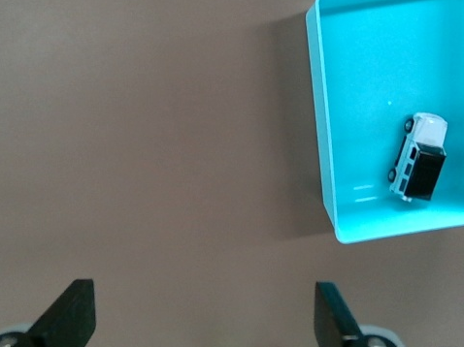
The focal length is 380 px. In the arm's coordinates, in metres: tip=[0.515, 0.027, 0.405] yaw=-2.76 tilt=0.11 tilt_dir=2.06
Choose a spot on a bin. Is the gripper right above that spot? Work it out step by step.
Bin: at (325, 134)
Going straight down, the gripper lands at: (220, 133)
Gap right in the picture ≈ 0.138 m
Gap up in the picture ≈ 0.010 m
Picture right, in the arm's axes = (cos(yaw), sin(yaw)) = (cos(-2.76), sin(-2.76)) = (-0.928, -0.372)
Picture up, in the arm's axes = (-sin(yaw), cos(yaw)) = (0.372, -0.928)
Move = gap right × picture right + gap up × picture up = 0.138 × (-0.928, -0.372) + 0.010 × (0.372, -0.928) = (-0.124, -0.061) m
Goal = tip + move = (0.515, 0.027) + (-0.124, -0.061) = (0.391, -0.034) m
Length of the move = √((-0.124)² + (-0.061)²) = 0.138 m
Lined up (within 0.02 m)? 0.138 ≥ 0.02, so no
